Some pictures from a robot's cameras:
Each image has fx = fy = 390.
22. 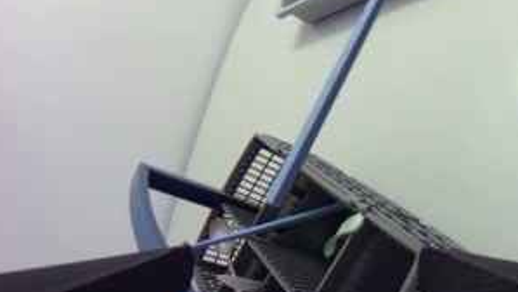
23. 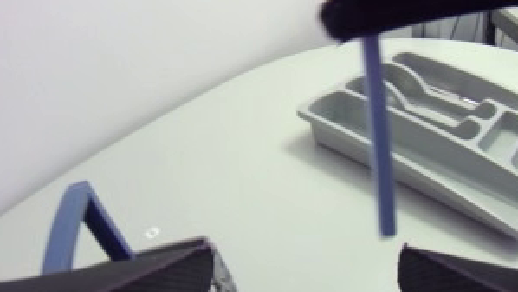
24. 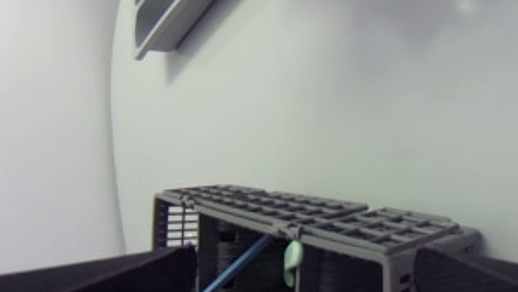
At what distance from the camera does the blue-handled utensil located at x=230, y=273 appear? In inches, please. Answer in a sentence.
I'd say 10 inches.
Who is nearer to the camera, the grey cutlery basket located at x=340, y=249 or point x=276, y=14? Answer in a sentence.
The grey cutlery basket located at x=340, y=249 sits closer.
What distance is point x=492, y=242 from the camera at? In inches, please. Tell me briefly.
Around 8 inches.
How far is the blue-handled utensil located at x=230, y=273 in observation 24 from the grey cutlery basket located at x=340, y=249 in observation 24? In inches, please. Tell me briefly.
About 5 inches.
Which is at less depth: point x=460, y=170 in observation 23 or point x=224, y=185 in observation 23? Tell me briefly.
Point x=460, y=170 in observation 23, it seems.
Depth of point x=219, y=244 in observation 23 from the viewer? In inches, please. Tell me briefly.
Maybe 18 inches.
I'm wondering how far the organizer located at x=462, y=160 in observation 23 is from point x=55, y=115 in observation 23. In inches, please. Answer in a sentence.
I'd say 25 inches.
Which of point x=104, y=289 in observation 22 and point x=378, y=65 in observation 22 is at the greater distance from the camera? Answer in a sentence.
The farther one is point x=378, y=65 in observation 22.
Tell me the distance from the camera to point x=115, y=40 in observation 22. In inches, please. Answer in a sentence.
That's 29 inches.
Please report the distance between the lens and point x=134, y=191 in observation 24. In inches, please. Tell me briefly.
Roughly 26 inches from the viewpoint.
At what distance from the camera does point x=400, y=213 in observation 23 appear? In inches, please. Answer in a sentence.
I'd estimate 17 inches.
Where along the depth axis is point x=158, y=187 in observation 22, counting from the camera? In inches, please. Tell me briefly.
13 inches from the camera.
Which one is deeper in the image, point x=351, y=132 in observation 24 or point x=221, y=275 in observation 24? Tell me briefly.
Probably point x=351, y=132 in observation 24.
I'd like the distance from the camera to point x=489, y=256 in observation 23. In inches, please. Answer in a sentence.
The depth is 14 inches.
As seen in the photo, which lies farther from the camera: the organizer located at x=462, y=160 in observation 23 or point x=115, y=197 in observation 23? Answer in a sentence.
Point x=115, y=197 in observation 23 lies farther out.
